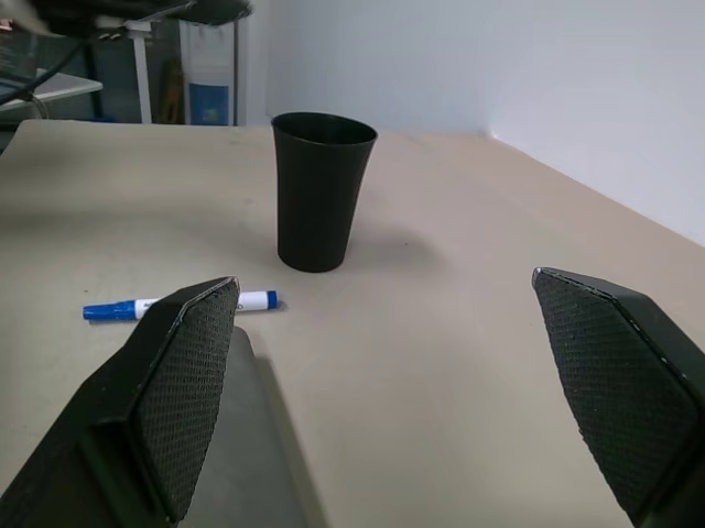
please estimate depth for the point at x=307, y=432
22cm
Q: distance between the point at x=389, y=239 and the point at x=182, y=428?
35cm
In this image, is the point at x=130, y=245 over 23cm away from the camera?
yep
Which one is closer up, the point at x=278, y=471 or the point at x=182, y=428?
the point at x=182, y=428
